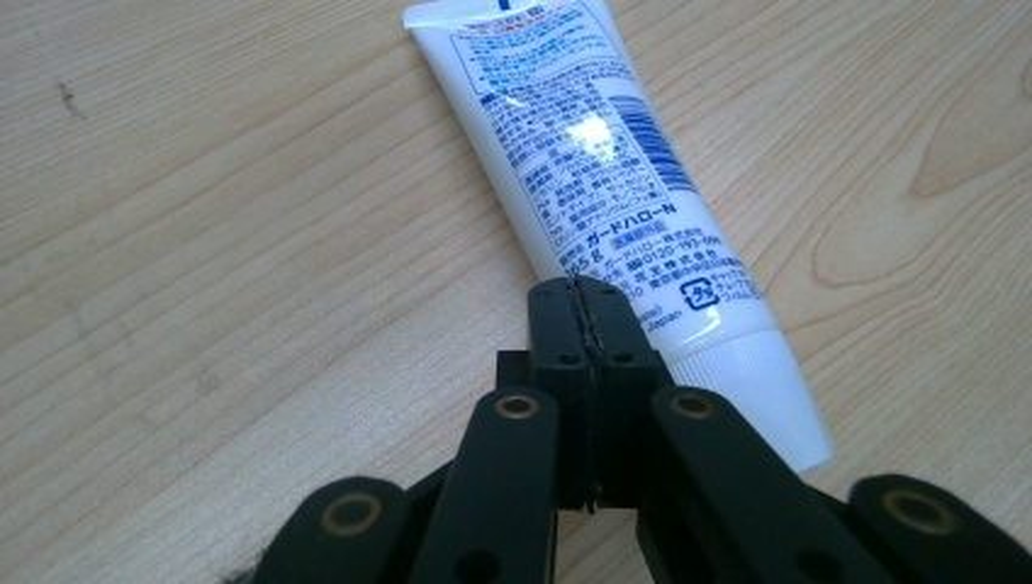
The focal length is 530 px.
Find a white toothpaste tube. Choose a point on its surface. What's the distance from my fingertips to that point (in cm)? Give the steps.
Where the fingertips would meet: pixel (564, 322), depth: about 11.2 cm
White toothpaste tube: pixel (612, 217), depth: about 11.3 cm
Forward = object depth - fingertip depth = 11.3 - 11.2 = 0.1 cm
Right of the fingertips: about 1.0 cm
Down from the fingertips: about -2.2 cm
Distance = sqrt(forward^2 + right^2 + down^2) = sqrt(0.1^2 + 1.0^2 + (-2.2)^2) = 2.4 cm
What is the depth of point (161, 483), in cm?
11.9
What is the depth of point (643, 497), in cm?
7.8
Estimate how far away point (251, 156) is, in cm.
14.8
